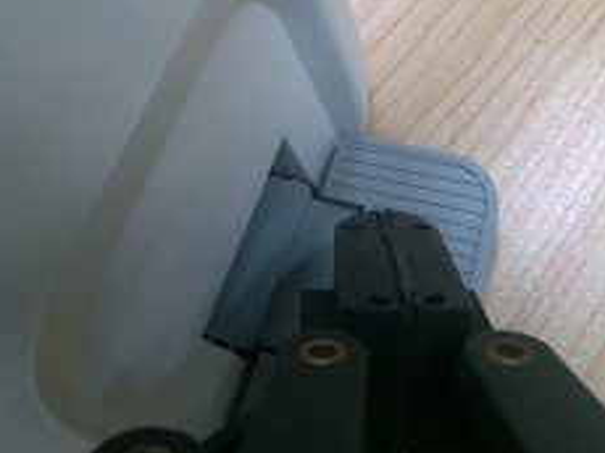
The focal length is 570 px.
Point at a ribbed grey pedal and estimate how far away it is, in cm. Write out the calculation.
Location: (387, 175)
Opposite edges: (340, 146), (496, 239)
Size in the image = sqrt((496 - 340)^2 + (239 - 146)^2) = 182 px
True size: about 3.9 cm
Distance = focal length * true size / size in the image = 570 * 3.9 / 182 = 12.2 cm
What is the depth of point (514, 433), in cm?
5.6
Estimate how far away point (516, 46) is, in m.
0.139
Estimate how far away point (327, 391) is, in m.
0.063
